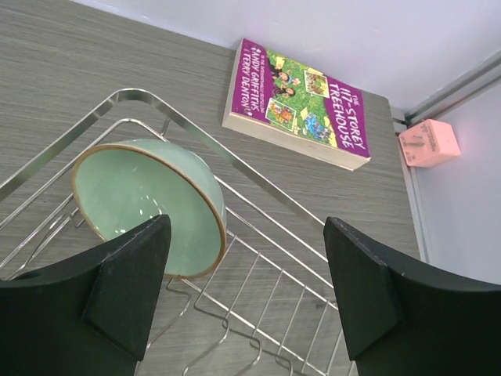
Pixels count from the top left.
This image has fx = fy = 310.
In standard image coordinates, is the x value of the pale mint-green bowl at x=127, y=182 less than half the image width?
(1) yes
(2) no
Answer: (1)
To bring the purple book within the gripper's grasp, should the gripper travel toward the camera image's right side?
(1) yes
(2) no
Answer: (1)
Which edge of the photo, right or left, is the pale mint-green bowl at x=127, y=182 nearer to?
(1) right
(2) left
Answer: (2)
